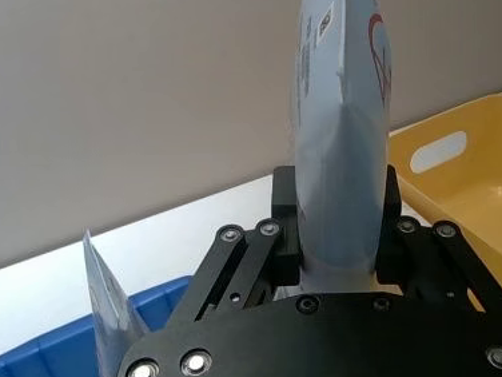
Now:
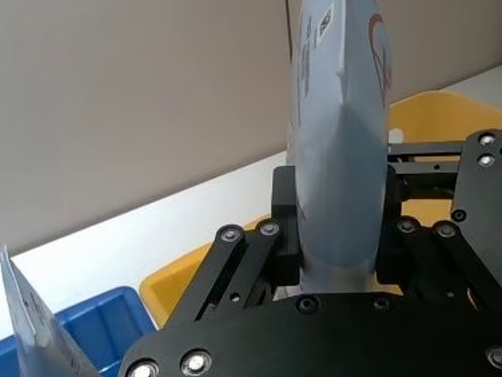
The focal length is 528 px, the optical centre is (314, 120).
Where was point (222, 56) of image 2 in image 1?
[286, 53]
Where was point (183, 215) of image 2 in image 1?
[244, 208]
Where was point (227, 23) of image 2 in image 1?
[293, 20]
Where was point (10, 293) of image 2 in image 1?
[91, 276]
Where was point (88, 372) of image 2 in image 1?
hidden
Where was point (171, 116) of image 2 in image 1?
[235, 111]
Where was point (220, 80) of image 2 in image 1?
[284, 77]
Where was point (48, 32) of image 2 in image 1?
[125, 27]
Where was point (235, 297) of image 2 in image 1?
on the gripper
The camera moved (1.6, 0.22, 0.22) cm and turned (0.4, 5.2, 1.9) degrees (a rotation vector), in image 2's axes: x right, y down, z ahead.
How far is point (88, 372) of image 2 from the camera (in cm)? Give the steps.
Match in image 1: hidden, so can't triangulate
Depth by eye ~ 32.3 cm
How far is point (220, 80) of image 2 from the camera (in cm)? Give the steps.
Match in image 1: (284, 77)
Lens distortion: small
Corrected for the turn = (284, 77) rotated by (-0.4, -5.2, -1.9) degrees = (234, 82)
Parallax in x = 234 - 220 = 14 px
Pixels from centre = 234 - 314 = -80 px
Depth = (focal length * move right - pixels from centre * move ahead) / parallax = (528 * 1.6 - (-80) * 0.22) / 14 = (844.8 - (-17.6)) / 14 = 862.4 / 14 = 61.6 cm
